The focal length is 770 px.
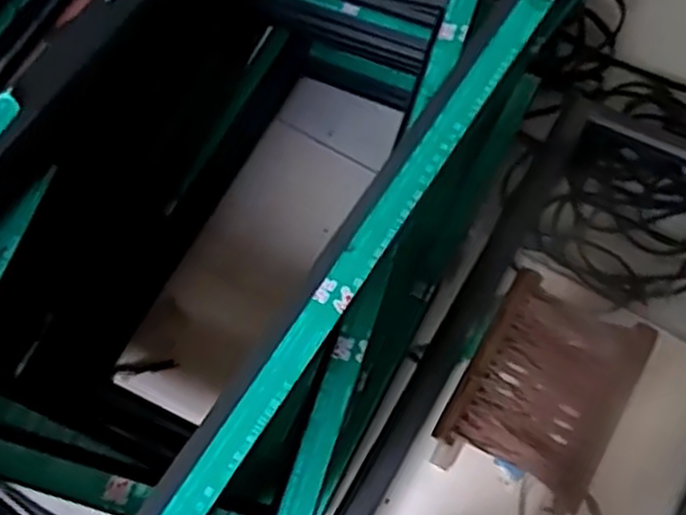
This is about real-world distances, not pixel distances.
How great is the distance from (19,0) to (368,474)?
1.332 meters

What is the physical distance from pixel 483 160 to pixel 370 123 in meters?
0.282

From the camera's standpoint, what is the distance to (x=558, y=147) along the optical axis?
160.1cm

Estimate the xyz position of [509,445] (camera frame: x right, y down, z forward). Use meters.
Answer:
(0.266, 0.297, 1.184)

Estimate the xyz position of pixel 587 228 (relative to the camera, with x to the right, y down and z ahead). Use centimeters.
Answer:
(51.7, -5.9, 157.9)

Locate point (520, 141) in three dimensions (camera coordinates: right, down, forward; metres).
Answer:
(0.397, -0.254, 1.678)

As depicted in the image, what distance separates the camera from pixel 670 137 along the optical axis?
165.2 cm

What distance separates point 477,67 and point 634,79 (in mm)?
827

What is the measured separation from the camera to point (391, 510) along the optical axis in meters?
1.346

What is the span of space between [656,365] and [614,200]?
1.208ft

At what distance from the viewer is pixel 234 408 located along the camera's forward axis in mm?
891

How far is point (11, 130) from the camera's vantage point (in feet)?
3.620

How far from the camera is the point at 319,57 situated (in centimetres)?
173.7

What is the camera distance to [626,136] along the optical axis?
63.57 inches

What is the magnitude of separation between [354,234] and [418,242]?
13.60 inches

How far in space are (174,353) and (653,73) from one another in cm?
122.0

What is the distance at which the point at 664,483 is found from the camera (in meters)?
1.334

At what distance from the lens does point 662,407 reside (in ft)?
4.591
